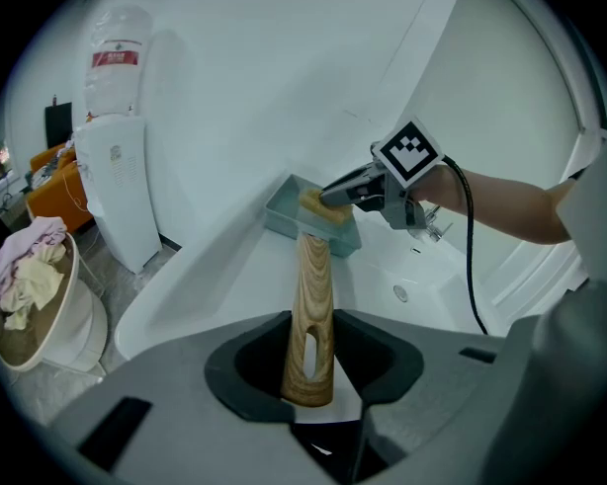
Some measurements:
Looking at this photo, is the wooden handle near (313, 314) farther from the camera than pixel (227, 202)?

No

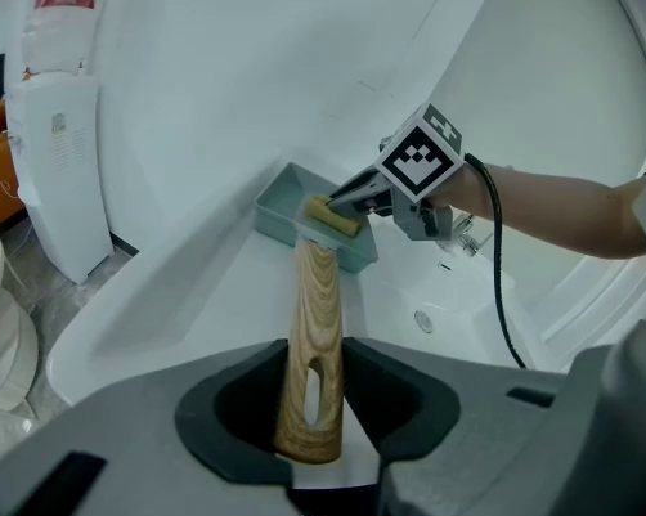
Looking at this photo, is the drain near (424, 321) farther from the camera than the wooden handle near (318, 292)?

Yes

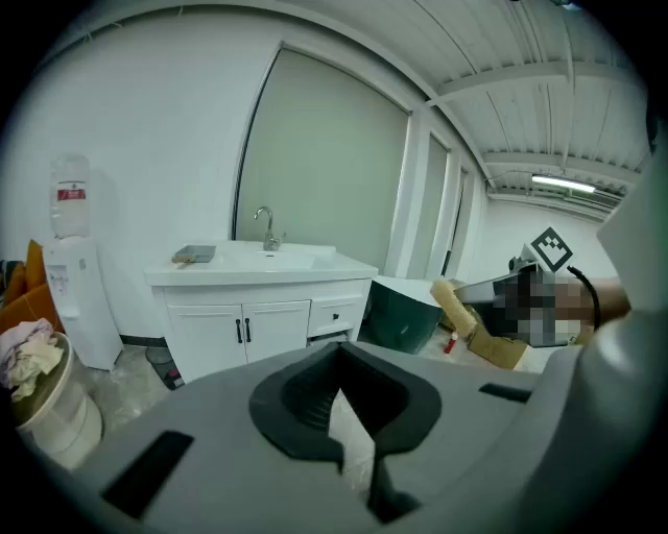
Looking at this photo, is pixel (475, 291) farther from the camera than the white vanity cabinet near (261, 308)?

No

